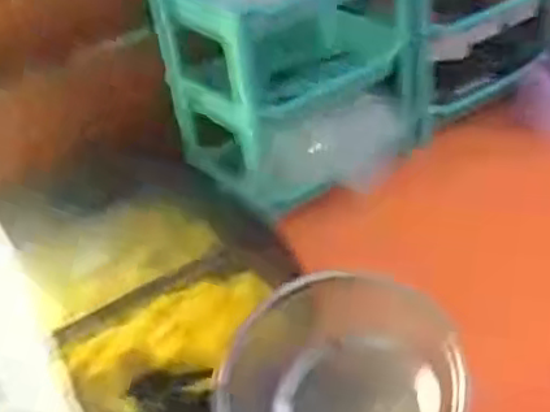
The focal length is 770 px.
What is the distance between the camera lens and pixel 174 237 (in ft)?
3.384

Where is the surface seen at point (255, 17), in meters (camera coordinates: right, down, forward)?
(-0.023, -0.229, 0.948)

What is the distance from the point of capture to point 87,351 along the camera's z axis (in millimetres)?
874

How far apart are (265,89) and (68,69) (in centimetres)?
24.7

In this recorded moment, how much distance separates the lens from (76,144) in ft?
3.381

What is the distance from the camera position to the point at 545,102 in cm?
109.0

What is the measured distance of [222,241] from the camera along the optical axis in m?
1.047

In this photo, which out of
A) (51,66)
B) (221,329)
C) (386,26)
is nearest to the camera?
(221,329)

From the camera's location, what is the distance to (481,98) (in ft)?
3.979

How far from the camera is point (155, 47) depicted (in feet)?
3.459

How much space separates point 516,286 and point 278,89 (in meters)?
0.392

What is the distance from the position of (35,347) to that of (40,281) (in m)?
0.421

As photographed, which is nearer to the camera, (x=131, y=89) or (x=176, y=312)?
(x=176, y=312)

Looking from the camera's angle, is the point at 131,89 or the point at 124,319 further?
the point at 131,89

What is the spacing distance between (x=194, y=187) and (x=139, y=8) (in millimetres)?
245

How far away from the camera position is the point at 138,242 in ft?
3.329

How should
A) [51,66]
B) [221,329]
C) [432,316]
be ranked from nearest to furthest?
1. [432,316]
2. [221,329]
3. [51,66]

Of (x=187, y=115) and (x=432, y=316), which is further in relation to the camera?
(x=187, y=115)

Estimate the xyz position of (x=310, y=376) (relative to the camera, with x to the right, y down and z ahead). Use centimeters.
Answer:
(3.5, 17.0, 75.6)

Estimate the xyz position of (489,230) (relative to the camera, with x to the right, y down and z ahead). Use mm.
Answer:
(273, 31, 960)

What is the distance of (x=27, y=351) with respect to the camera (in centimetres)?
53.7

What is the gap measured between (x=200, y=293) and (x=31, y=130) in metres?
0.294

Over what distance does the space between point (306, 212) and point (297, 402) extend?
1.151ft
